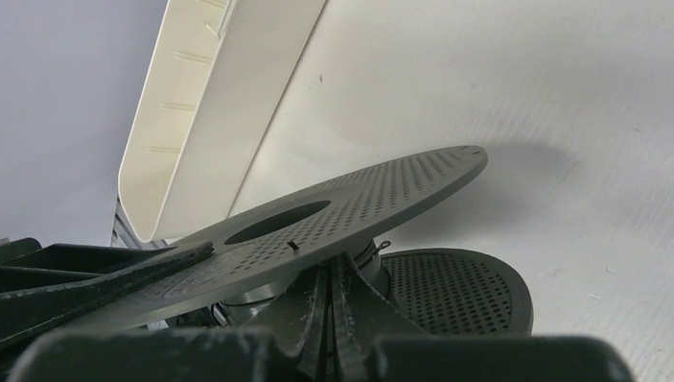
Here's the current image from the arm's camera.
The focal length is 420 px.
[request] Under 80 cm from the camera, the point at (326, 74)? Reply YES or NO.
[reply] YES
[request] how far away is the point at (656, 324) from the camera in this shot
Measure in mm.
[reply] Approximately 199 mm.
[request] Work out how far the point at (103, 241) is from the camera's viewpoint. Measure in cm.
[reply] 67.7 cm from the camera.
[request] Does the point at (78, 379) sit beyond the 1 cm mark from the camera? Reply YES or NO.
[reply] YES
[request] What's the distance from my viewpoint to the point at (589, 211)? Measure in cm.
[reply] It's roughly 21.7 cm from the lens.
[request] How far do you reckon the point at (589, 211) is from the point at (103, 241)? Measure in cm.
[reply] approx 70.3 cm
